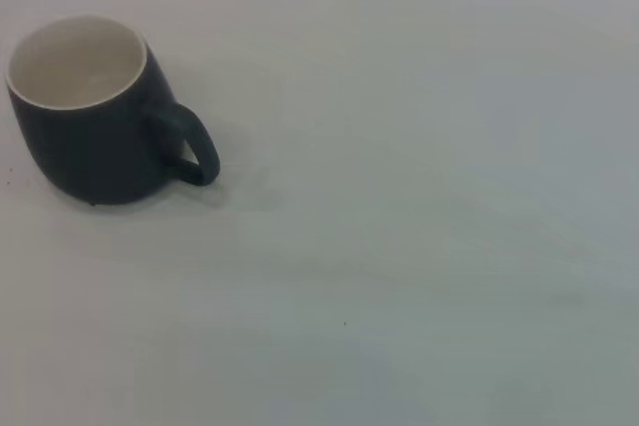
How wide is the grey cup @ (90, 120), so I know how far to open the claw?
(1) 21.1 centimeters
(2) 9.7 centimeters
(2)
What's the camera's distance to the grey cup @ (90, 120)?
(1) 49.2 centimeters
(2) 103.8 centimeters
(1)
